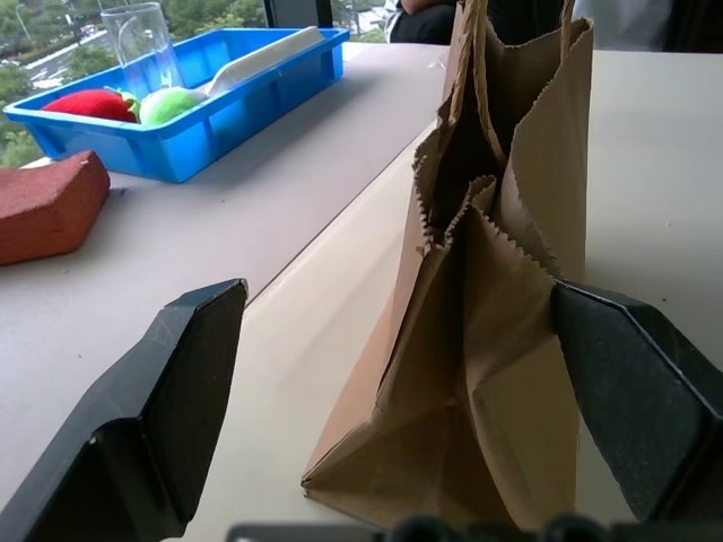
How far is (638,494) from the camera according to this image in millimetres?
72

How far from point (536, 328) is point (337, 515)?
10.6cm

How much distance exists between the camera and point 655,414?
0.222 feet

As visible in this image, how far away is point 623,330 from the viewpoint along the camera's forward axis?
2.97 inches

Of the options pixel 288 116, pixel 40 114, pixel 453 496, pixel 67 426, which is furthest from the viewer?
pixel 288 116

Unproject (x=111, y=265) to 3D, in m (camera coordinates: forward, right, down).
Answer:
(0.316, -0.176, -0.006)

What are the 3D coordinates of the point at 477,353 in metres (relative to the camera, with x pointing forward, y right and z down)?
(0.097, 0.025, 0.017)

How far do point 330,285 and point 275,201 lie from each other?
12.7cm

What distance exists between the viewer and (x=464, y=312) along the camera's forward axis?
98mm

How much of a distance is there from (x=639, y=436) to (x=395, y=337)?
0.046m

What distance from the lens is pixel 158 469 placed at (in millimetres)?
64

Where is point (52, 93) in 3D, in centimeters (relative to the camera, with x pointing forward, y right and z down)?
(45.0, -31.1, -18.4)

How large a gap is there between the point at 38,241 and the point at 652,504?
0.371m

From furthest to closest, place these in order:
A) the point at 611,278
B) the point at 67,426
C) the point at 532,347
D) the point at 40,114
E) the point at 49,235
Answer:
the point at 40,114 → the point at 49,235 → the point at 611,278 → the point at 532,347 → the point at 67,426

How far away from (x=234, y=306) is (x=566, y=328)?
2.71 inches

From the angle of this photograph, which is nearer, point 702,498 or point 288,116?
point 702,498

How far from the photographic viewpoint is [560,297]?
0.092 metres

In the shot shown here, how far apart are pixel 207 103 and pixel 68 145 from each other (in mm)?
150

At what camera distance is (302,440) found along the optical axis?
184mm

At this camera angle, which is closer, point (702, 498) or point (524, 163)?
point (702, 498)

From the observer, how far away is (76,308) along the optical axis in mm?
281

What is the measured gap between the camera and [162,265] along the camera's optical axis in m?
0.308

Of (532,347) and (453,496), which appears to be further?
(453,496)
